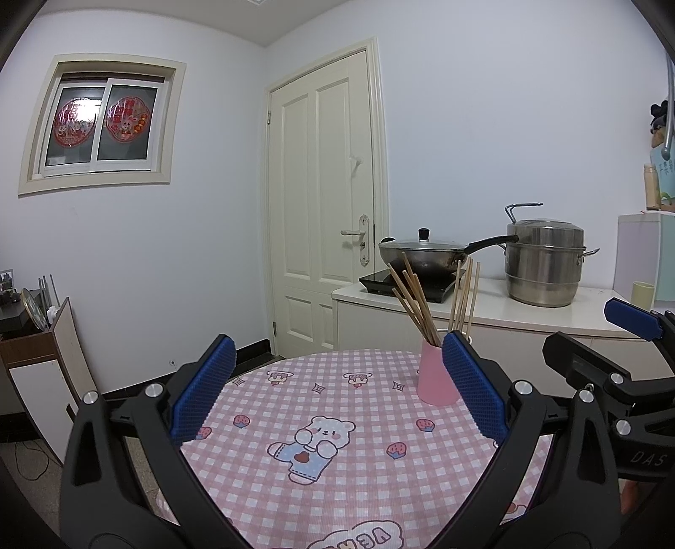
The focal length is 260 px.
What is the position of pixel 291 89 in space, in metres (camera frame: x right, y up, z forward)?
(-0.333, 1.166, 1.487)

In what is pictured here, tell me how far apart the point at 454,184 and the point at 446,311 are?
62.5 cm

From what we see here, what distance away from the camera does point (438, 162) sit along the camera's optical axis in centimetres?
102.1

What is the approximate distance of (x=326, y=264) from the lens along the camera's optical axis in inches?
57.98

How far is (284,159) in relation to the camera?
158.1 cm

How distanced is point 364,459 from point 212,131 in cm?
182.2

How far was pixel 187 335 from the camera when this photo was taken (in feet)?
4.601

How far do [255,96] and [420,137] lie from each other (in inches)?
53.19

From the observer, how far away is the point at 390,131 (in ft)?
3.724

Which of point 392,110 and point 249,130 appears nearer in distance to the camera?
point 392,110

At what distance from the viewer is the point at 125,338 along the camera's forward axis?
1.067 meters

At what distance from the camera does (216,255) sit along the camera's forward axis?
5.094 ft

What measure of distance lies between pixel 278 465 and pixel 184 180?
157.2 centimetres

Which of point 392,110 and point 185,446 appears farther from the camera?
point 392,110

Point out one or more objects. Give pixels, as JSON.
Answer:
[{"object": "low cabinet", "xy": [37, 359]}, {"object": "chopsticks", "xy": [416, 300]}]

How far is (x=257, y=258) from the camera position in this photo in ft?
5.920

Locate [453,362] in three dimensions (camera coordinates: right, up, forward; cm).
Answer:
(4.8, -4.3, 9.7)

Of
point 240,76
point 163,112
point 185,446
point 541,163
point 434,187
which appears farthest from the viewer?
point 240,76
